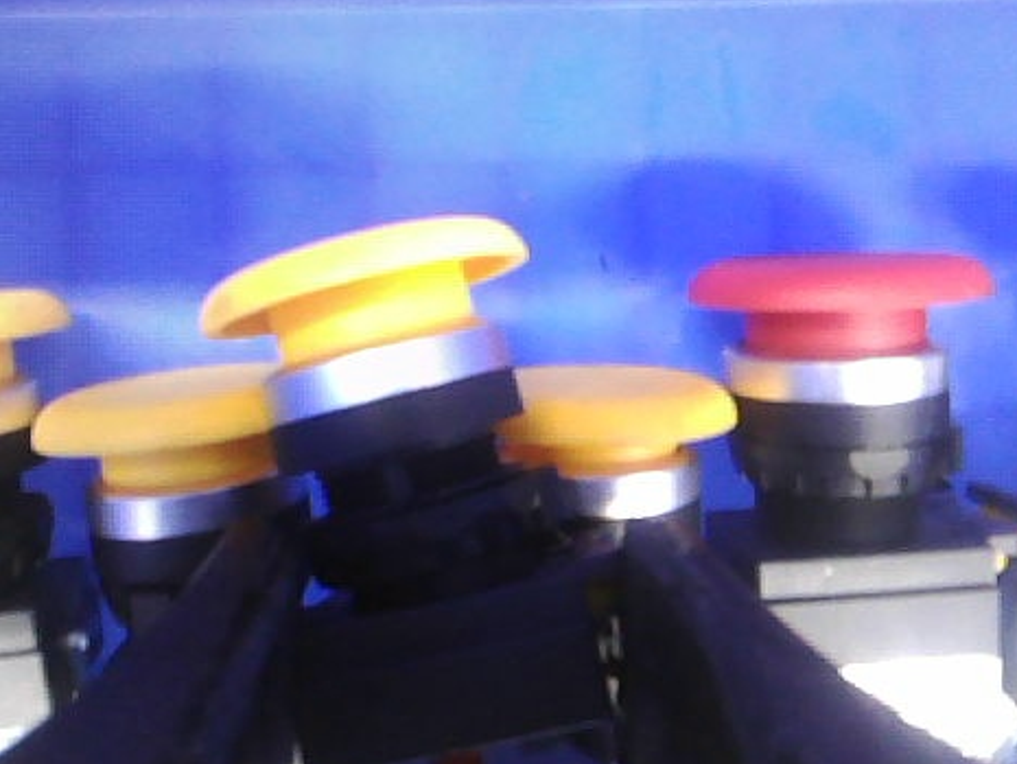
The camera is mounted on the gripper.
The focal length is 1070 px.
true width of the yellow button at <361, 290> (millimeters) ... 13
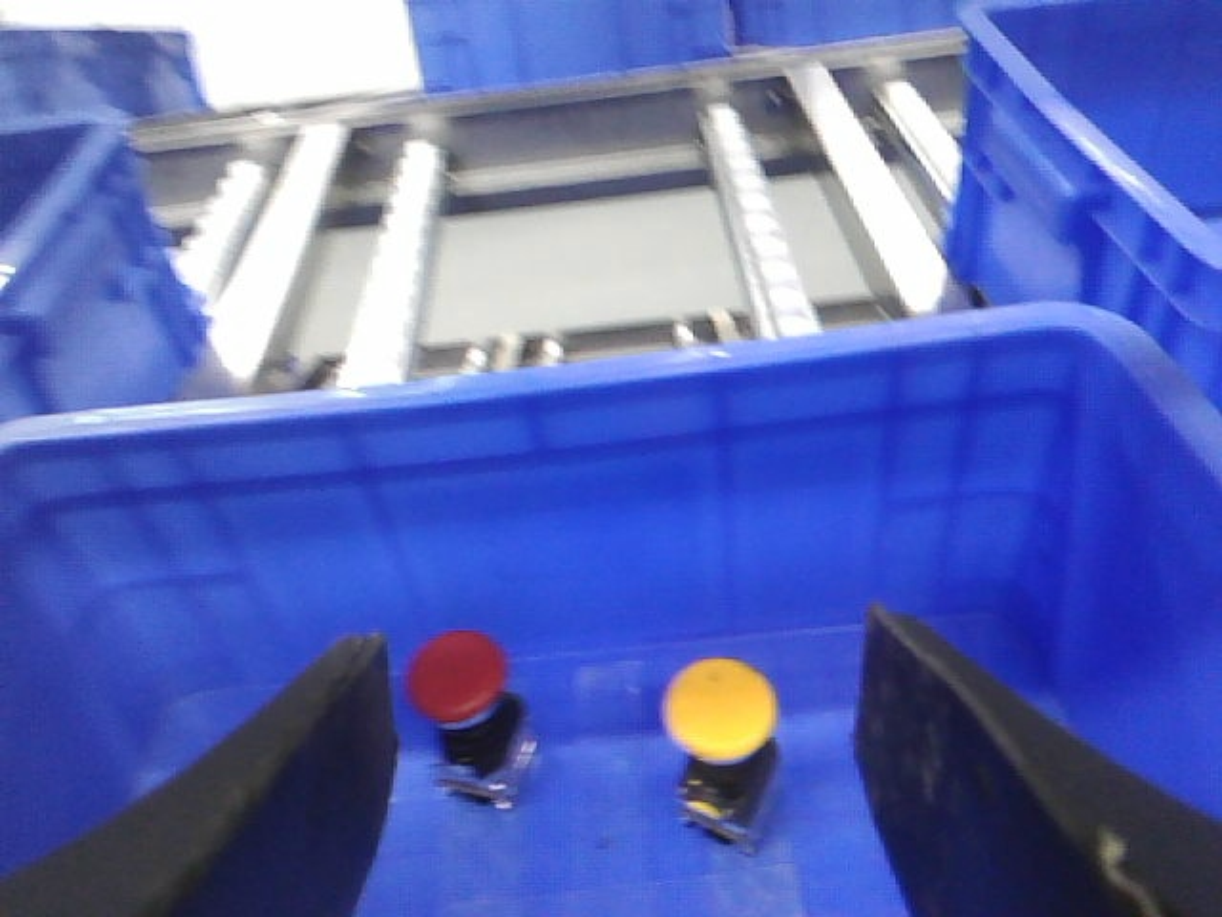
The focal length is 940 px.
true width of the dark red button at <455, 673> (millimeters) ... 37
